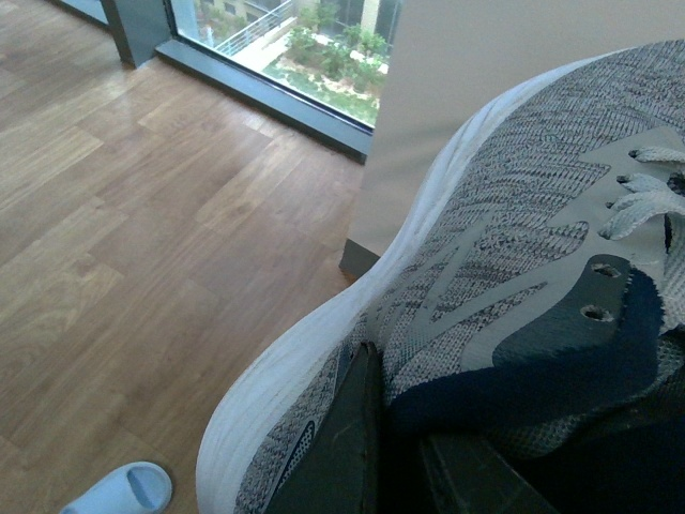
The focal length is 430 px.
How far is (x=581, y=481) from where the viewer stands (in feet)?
0.25

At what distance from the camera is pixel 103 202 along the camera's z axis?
1055mm

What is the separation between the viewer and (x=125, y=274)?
94.9 cm

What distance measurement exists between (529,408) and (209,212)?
1.09 meters

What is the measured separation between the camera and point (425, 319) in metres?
0.09

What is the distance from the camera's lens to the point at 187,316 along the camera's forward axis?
910mm

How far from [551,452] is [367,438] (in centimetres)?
3.4

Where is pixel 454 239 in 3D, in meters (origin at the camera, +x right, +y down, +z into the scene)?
(0.029, -0.006, 0.110)

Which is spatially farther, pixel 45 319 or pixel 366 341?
pixel 45 319

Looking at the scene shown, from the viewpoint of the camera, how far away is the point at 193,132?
125.7 cm

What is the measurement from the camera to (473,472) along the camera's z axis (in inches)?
2.35

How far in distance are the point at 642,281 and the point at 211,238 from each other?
1.03 metres

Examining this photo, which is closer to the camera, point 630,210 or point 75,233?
point 630,210

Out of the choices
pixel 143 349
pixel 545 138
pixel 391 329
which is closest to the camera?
pixel 391 329

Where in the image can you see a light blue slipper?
[119, 489]

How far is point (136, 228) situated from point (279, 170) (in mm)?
412

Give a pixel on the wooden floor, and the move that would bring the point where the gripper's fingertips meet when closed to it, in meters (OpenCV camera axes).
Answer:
[130, 214], offset (-0.532, -0.140, 0.946)

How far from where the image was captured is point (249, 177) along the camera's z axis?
1.18 meters

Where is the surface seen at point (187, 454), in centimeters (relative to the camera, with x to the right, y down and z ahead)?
(-27.4, 34.0, 75.2)
